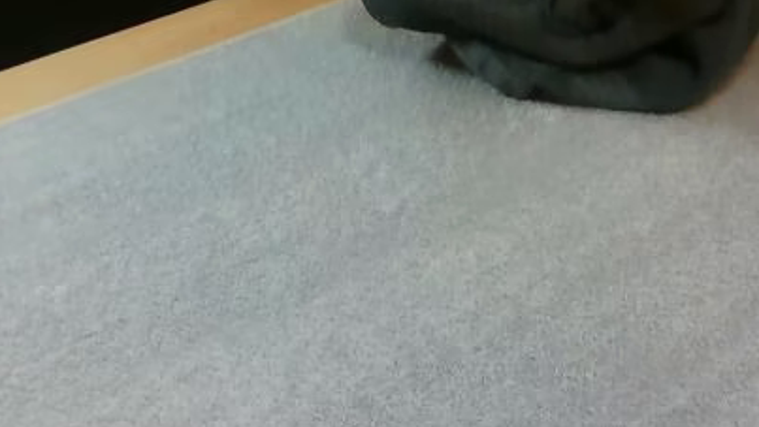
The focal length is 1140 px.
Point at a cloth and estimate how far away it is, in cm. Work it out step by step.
Location: (624, 36)
Opposite edges: (400, 27), (752, 39)
Apparent span = sqrt((752 - 400)^2 + (39 - 27)^2) = 352 px
Physical span: about 21.3 cm
Distance from the camera = focal length * physical span / apparent span = 1140 * 21.3 / 352 = 69.0 cm
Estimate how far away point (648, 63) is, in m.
0.670
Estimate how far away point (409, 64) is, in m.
0.735
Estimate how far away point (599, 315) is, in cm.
56.8
